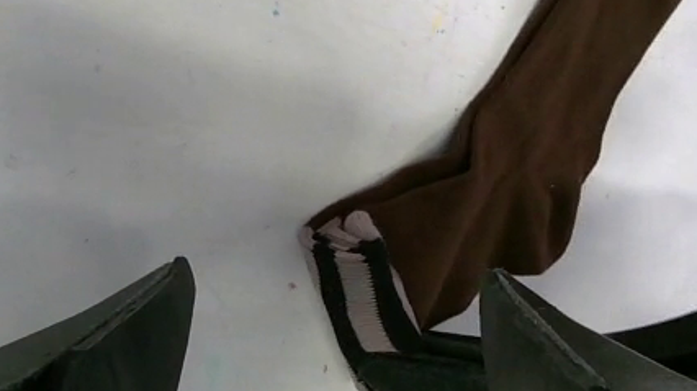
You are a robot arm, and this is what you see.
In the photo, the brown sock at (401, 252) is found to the right of the gripper.
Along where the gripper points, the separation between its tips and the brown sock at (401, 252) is 5.7 cm.
